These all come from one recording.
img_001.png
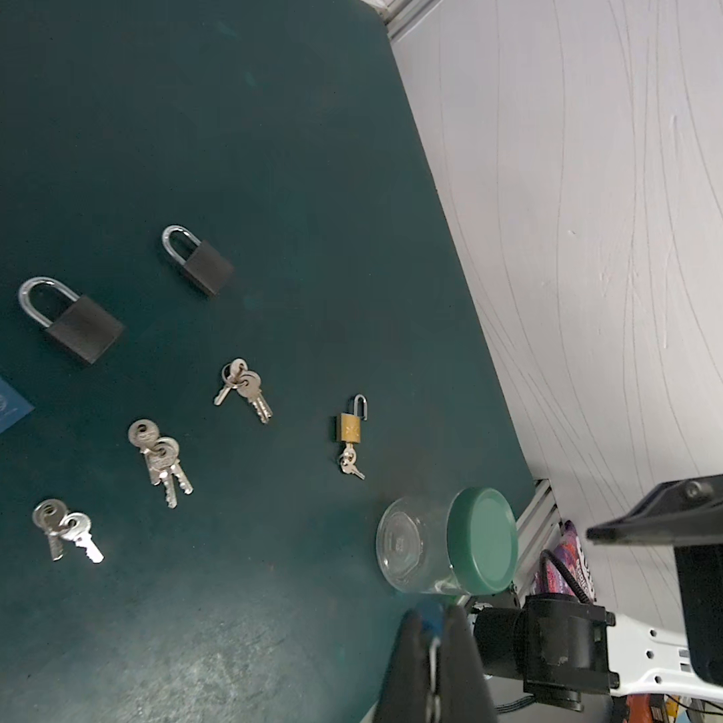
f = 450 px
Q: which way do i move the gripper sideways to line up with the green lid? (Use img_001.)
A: right
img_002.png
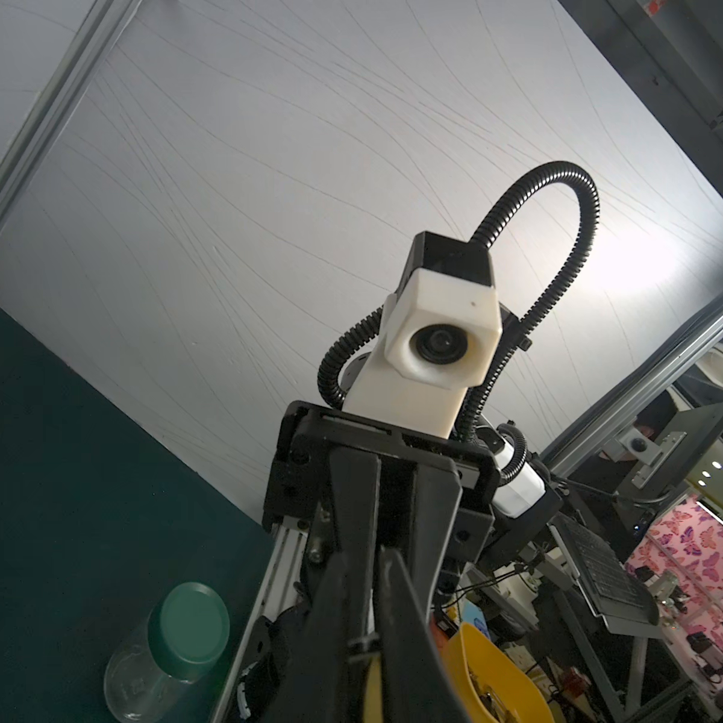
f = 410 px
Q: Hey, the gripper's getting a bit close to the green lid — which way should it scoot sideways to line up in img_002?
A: left
